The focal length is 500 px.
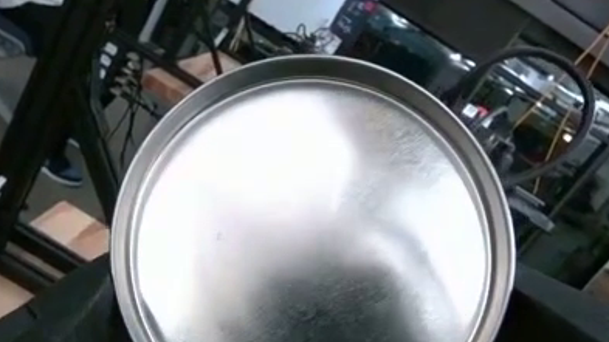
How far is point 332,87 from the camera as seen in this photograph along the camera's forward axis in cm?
10.1

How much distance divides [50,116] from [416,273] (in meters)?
0.450

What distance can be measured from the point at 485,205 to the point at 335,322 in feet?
0.117

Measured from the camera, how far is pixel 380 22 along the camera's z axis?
3.842 m

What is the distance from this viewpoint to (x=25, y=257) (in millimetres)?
537

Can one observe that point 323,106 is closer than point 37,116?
Yes

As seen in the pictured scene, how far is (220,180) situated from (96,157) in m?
0.409

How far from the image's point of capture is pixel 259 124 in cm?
9.8

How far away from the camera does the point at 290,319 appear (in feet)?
0.297

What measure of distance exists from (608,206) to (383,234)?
4709mm

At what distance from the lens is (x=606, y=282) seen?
14.168ft

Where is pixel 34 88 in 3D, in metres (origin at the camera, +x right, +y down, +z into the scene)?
(-0.248, -0.076, 0.450)

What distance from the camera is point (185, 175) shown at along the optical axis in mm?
94

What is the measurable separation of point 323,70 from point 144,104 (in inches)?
59.38

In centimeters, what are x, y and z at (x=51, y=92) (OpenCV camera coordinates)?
(-23.1, -7.2, 44.9)

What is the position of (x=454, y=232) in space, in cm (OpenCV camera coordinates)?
(2.8, 1.2, 9.6)

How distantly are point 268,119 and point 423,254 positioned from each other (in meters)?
0.038

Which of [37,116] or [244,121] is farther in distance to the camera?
[37,116]

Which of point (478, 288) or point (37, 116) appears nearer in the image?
point (478, 288)

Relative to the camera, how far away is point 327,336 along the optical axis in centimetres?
9.0

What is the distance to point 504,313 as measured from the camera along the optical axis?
0.086m
